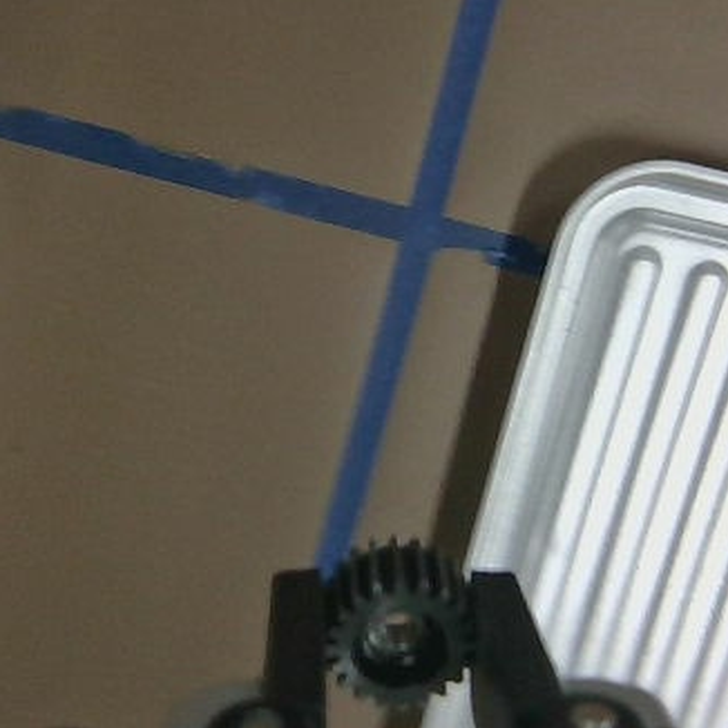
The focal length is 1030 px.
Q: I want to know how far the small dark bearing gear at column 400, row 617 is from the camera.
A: About 14.7 centimeters.
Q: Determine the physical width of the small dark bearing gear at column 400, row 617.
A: Somewhere near 2.1 centimeters.
